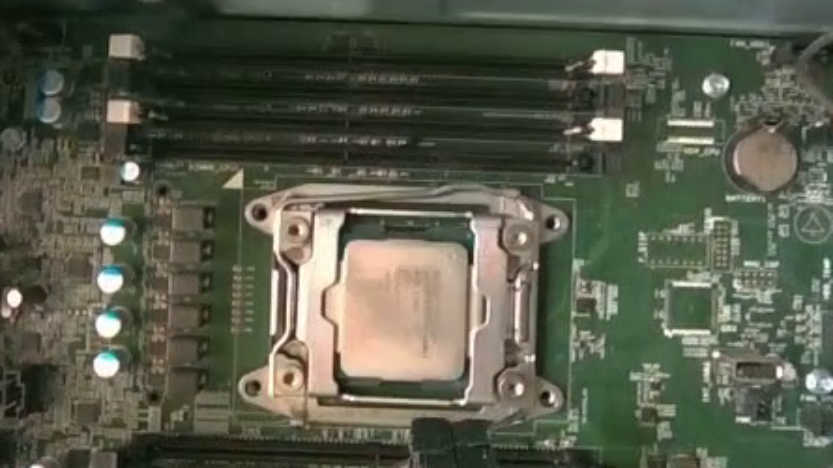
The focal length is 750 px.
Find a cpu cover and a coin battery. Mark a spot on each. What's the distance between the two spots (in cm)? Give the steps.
Cpu cover: at (506, 306), depth ≈ 23.1 cm
Coin battery: at (768, 156), depth ≈ 23.4 cm
Difference in the image plane ≈ 9.6 cm
Depth difference = 23.4 − 23.1 = 0.3 cm
Distance = √(difference in the image plane² + depth difference²) = √(9.6² + 0.3²) = 9.6 cm
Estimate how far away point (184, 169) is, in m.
0.240
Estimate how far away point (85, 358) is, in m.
0.237
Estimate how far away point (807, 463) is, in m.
0.236
